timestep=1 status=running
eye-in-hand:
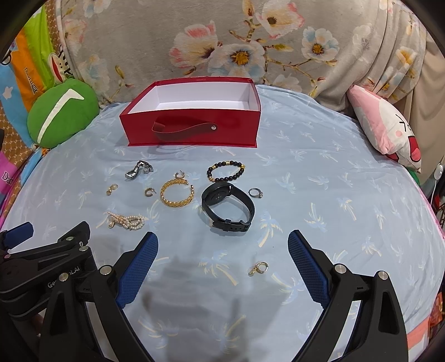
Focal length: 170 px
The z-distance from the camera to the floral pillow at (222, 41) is 446 millimeters.
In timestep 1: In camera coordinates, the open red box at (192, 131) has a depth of 343 millimeters.
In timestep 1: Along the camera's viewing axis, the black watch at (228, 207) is 270 millimeters out.
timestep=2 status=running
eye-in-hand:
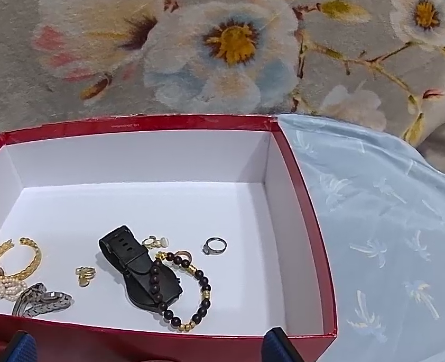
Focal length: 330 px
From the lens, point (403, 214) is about 397 millimeters away.
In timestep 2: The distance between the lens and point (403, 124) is 502 millimeters.
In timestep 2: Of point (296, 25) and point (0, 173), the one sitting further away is point (296, 25).
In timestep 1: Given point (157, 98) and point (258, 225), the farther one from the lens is point (157, 98).
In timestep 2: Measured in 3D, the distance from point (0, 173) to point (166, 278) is 248 millimeters.
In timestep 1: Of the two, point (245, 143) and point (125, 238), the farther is point (245, 143).
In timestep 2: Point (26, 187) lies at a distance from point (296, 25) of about 426 millimeters.
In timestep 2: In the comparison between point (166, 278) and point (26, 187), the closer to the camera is point (166, 278).
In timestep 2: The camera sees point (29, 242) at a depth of 302 millimeters.
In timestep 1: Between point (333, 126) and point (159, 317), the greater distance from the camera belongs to point (333, 126).
